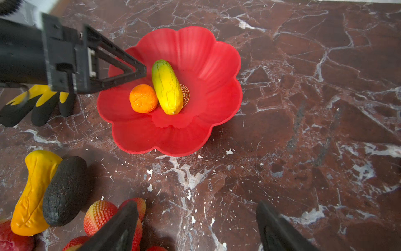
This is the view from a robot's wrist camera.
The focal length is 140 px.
[request] Which way must you shift to be aligned with the orange ball @ (143,98): left or right? Return JSON.
[reply] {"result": "left"}
[request] so is the yellow-and-black glove @ (36,103) left of the tool tip or what
Return JSON.
[reply] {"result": true}
[request] Looking at this frame, how far are the fingertips from the fruit bowl @ (195,55)? Give it in cm. Return JSON.
[reply] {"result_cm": 27.8}
[request] How far is the orange ball @ (143,98) beyond where the jaws currently end, along the gripper axis? Give it in cm. Return JSON.
[reply] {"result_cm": 18.8}
[request] How far above or below the gripper's pointing line does the orange ball @ (143,98) sit in the in-hand camera? Give it in cm. Return JSON. Use signs: + is up.
[reply] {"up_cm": 1.4}
[request] Let me know the depth of the yellow-and-black glove @ (36,103). Give it in cm. Return JSON.
[reply] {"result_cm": 27.7}
